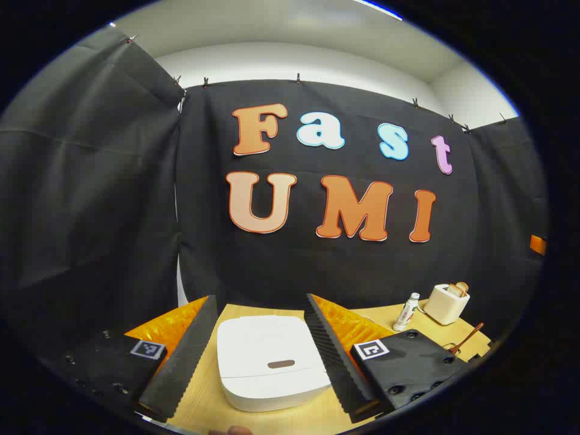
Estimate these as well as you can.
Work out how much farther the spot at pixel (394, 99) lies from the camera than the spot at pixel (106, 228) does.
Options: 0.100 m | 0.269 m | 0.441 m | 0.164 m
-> 0.441 m
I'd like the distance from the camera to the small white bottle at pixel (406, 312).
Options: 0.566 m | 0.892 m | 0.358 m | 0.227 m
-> 0.566 m
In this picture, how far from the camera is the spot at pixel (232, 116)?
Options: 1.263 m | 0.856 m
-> 0.856 m
